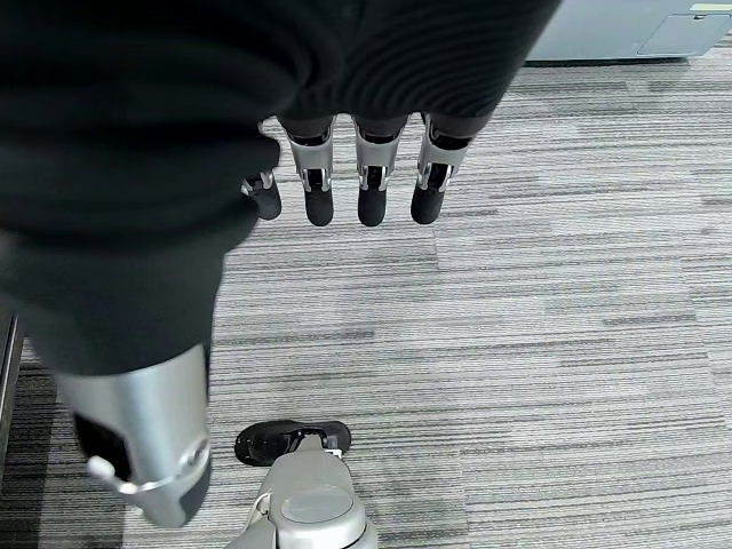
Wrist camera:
The spot at (713, 507) lies at roughly 21.7 in from the camera.
The spot at (225, 451) lies at roughly 23.4 in from the camera.
The spot at (450, 216) lies at roughly 27.2 in from the camera.
The spot at (650, 418) lies at roughly 23.2 in from the camera.
The spot at (367, 343) lies at roughly 24.8 in from the camera.
The spot at (557, 220) lies at roughly 26.8 in from the camera.
The distance of the spot at (713, 507) from the spot at (450, 216) is about 24.8 in.
The z-distance from the camera to the spot at (382, 58) is 3.0 in.
